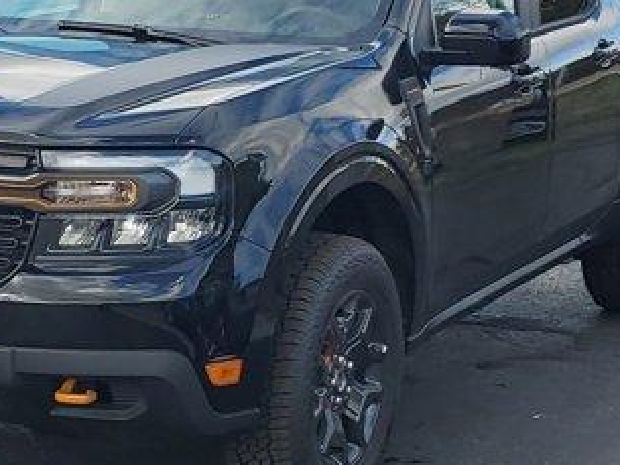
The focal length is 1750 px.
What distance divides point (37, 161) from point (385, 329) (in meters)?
1.31

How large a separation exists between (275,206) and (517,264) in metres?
1.79

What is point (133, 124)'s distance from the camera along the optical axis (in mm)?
4425

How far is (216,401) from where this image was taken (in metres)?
4.45

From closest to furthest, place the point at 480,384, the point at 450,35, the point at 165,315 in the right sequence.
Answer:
the point at 165,315 < the point at 450,35 < the point at 480,384

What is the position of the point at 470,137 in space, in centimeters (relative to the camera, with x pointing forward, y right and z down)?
(561, 51, -30)

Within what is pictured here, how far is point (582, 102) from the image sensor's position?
652 centimetres

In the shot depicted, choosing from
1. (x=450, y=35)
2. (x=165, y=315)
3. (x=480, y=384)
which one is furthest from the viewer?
(x=480, y=384)

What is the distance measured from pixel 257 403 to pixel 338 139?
0.79 metres

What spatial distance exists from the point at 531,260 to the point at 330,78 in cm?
160

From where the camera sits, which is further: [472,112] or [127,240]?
[472,112]

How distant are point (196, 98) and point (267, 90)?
23 cm

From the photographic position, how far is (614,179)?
23.0 feet

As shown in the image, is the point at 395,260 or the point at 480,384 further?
the point at 480,384

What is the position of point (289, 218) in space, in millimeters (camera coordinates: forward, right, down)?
(4623, -54, -38)

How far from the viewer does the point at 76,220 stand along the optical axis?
4.35m

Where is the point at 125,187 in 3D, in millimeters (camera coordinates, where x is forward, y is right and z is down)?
(4342, -460, -111)

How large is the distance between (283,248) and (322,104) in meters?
0.51

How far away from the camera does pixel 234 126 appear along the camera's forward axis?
454 centimetres

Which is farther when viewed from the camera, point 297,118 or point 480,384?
point 480,384

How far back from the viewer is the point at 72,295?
4293mm

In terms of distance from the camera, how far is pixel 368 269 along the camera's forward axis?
16.3 feet

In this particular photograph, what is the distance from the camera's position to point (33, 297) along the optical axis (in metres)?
4.30
